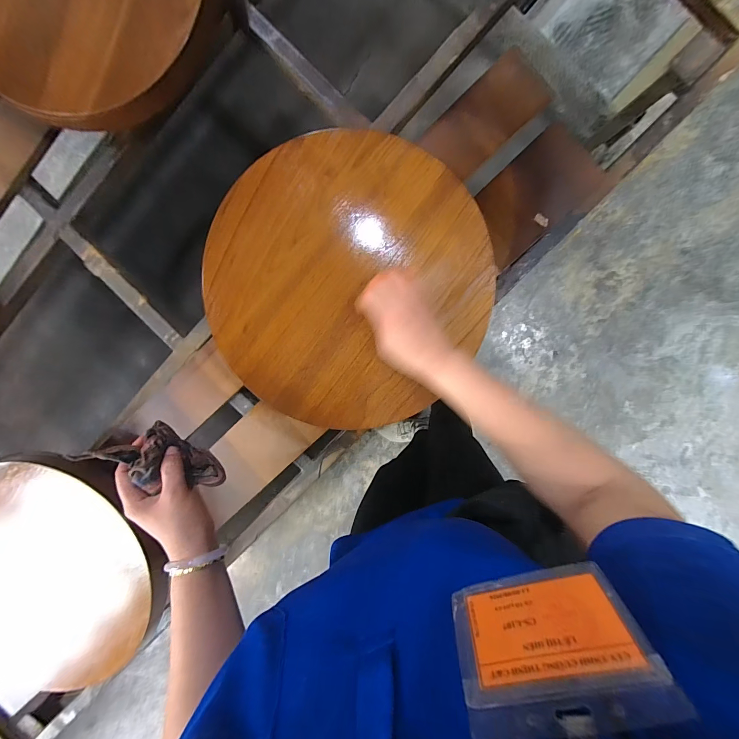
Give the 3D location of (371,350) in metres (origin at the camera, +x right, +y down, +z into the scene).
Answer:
(0.003, -0.028, 0.479)

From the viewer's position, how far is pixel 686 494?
1.233 meters

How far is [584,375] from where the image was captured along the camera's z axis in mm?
1247

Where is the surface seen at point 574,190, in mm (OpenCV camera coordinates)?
(325, -283, 521)

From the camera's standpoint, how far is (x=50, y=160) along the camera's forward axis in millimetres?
1264

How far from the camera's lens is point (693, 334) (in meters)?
1.201

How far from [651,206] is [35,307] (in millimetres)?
2006

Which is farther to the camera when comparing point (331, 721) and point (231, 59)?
point (231, 59)

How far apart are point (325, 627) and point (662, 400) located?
1501 mm

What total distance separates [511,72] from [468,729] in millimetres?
728

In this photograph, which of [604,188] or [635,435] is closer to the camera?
[604,188]

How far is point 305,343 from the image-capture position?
0.485m

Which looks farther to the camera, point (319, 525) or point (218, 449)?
point (319, 525)

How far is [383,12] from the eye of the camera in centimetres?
79.5

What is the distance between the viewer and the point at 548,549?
1.315 feet

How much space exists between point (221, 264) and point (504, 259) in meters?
0.436

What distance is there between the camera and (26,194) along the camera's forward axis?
0.593 metres

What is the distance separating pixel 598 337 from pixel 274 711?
4.580ft

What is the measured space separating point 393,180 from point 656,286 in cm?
125.6

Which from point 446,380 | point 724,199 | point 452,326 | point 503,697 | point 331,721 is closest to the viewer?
point 503,697

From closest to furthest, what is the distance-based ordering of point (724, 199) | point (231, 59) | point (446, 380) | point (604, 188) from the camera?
point (446, 380) → point (604, 188) → point (231, 59) → point (724, 199)

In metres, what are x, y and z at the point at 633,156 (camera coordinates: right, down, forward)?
(0.415, -0.335, 0.517)

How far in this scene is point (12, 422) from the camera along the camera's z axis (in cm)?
102.6
